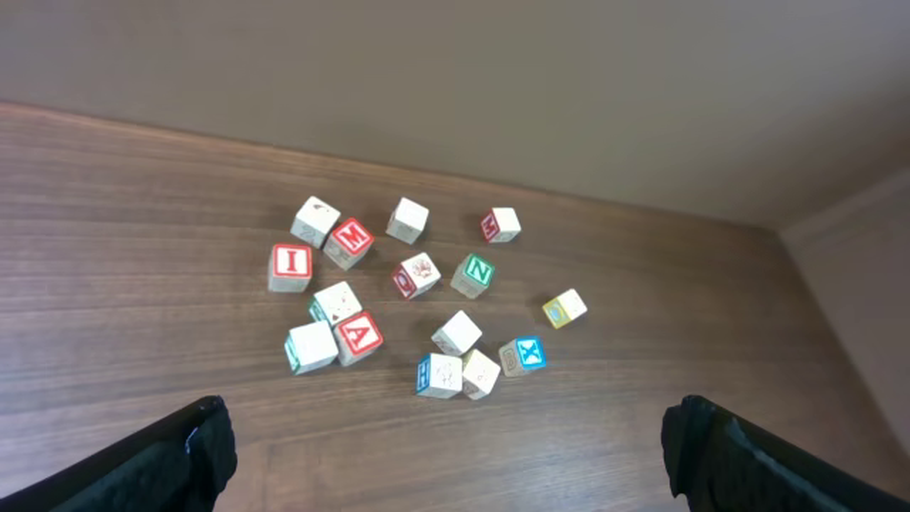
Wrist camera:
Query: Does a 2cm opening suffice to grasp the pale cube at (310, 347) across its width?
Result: no
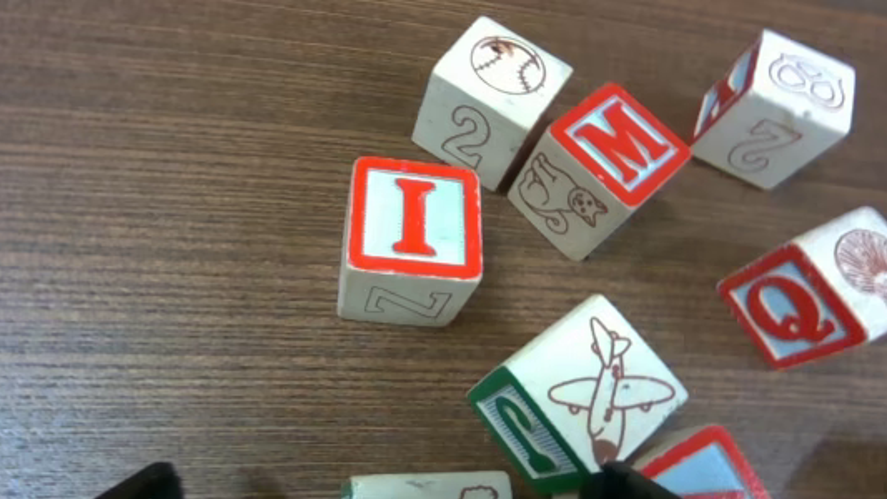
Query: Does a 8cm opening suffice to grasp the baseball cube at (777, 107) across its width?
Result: yes
